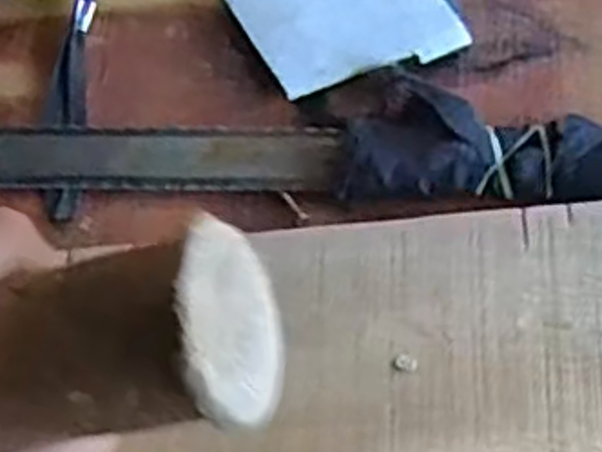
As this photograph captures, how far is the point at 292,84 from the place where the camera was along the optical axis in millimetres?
315

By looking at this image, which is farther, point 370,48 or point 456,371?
point 370,48

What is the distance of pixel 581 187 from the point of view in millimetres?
303

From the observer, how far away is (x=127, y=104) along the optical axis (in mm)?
321

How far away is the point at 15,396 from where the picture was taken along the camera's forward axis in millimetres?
180

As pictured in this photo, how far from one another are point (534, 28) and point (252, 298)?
18.9 cm

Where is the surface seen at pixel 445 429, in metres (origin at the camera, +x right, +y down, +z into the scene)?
(0.037, 0.052, 0.261)

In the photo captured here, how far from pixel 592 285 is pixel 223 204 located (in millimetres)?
109

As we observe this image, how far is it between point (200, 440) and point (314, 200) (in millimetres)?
82

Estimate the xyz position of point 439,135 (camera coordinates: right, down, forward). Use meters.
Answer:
(0.041, -0.027, 0.304)

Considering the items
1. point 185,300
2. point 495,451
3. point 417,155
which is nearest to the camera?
point 185,300

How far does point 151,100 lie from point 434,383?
0.128 m

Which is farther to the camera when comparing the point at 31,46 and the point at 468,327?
the point at 31,46

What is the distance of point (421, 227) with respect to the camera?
28.4 centimetres

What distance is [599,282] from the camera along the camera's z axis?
27.7cm

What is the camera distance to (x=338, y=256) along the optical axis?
0.280 metres

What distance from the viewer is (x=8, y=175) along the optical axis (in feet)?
1.006

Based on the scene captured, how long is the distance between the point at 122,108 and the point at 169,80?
0.018 meters

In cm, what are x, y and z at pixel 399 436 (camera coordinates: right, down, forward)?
(2.5, 5.4, 26.1)

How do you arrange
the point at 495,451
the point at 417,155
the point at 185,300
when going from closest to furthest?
the point at 185,300 < the point at 495,451 < the point at 417,155

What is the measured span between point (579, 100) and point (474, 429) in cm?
11.8

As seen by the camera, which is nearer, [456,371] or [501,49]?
[456,371]

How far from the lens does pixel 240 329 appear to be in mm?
177
